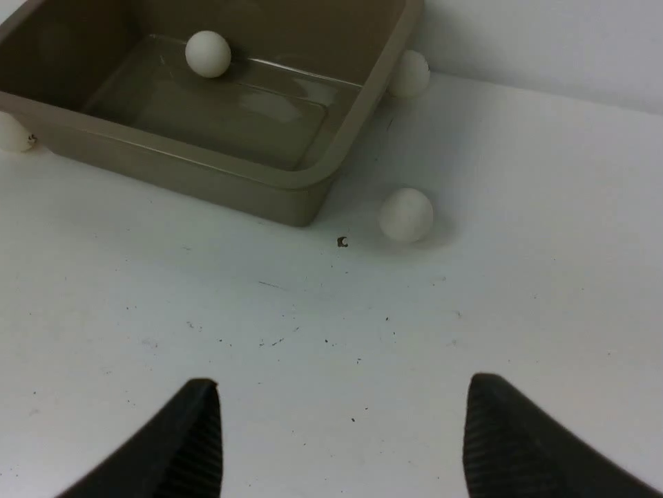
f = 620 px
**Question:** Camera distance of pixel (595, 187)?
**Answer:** I'd estimate 49.5cm.

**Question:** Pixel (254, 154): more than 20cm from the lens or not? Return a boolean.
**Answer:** True

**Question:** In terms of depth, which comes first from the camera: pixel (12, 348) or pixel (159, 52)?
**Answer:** Pixel (12, 348) is nearer the lens.

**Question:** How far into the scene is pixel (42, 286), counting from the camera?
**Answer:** I'd estimate 46.0cm.

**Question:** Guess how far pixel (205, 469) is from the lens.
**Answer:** Pixel (205, 469) sits about 10.5cm away.

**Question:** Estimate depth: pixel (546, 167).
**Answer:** Depth: 50.8cm.

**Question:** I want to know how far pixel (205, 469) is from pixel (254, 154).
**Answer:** Around 43.9cm.

